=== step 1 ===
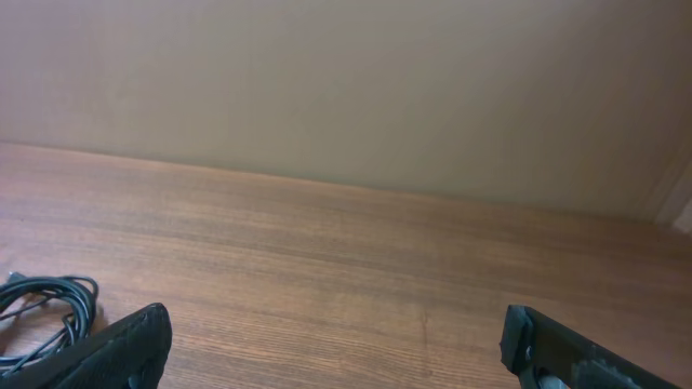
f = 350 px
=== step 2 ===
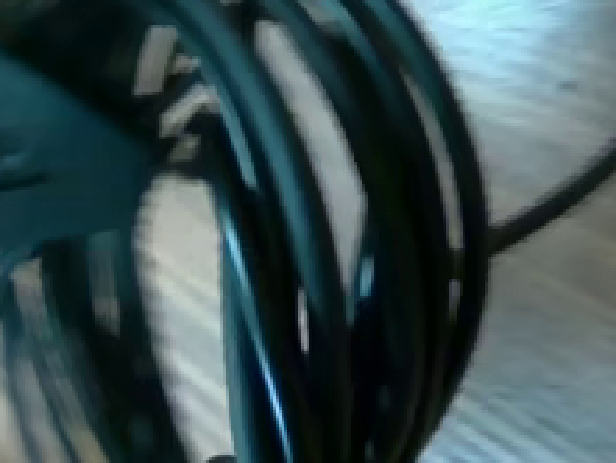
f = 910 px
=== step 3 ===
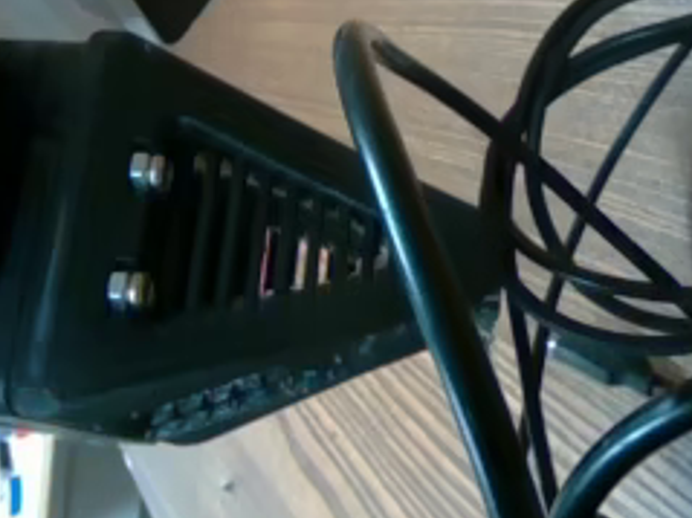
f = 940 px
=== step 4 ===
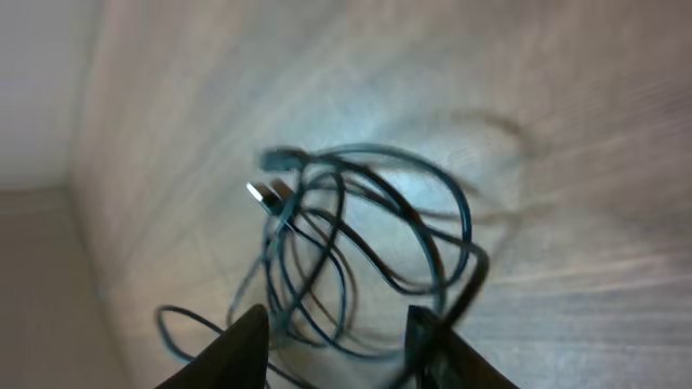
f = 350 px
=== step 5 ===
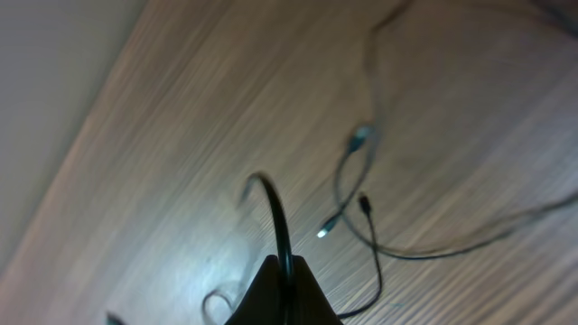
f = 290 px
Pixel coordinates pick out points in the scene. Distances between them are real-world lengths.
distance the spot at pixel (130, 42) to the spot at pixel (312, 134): 13 inches.
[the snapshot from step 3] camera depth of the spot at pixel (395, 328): 7 inches.
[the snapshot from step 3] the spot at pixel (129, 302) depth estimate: 6 inches.
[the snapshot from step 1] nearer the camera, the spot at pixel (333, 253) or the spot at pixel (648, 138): The spot at pixel (333, 253).
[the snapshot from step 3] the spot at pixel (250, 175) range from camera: 7 inches.
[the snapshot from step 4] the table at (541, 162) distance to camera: 5 inches.
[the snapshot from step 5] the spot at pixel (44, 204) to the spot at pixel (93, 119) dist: 8 inches.
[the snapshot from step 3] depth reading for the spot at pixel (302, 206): 7 inches.
